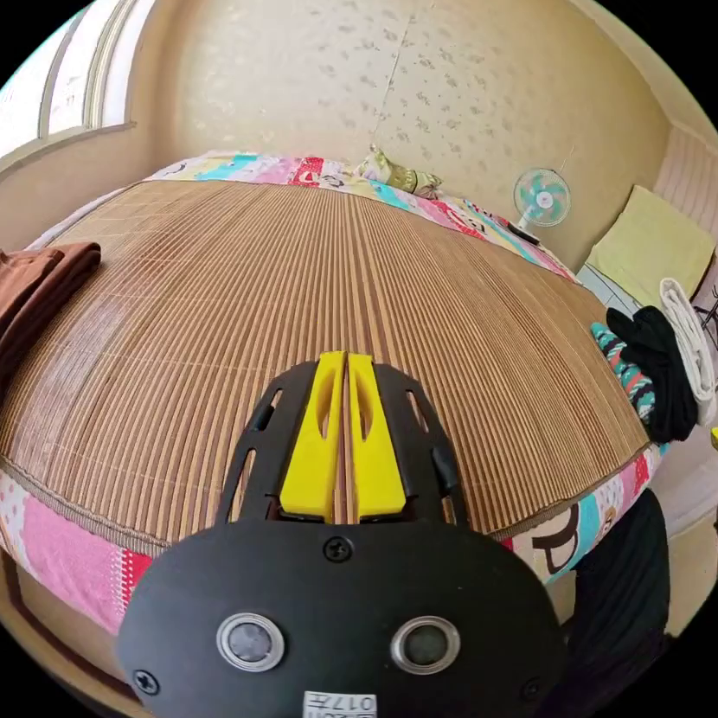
> How far off is pixel (484,162) from whoever took this picture in centimeters? No need to be exact. Format: JSON
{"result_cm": 120}
> the camera and pixel (548,389) less than 60 cm apart? Format: JSON
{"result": true}
> depth from camera for pixel (520,387)
Report lengths in centimeters. No need to be exact. Format: JSON
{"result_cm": 30}
> Can you tell how far pixel (490,187) is from the camera in centimeters? No need to be exact. Format: JSON
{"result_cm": 132}
> Please compare pixel (353,163) and pixel (508,392) and say which is nearer to the camera. Format: JSON
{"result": "pixel (508,392)"}
> Quick sanity check: pixel (248,178) more than 30 cm out from the camera? Format: JSON
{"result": true}
> Not the pixel distance, the real one: how far is pixel (484,162) from pixel (548,389) in centimeters? No need to be exact. Format: JSON
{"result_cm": 170}
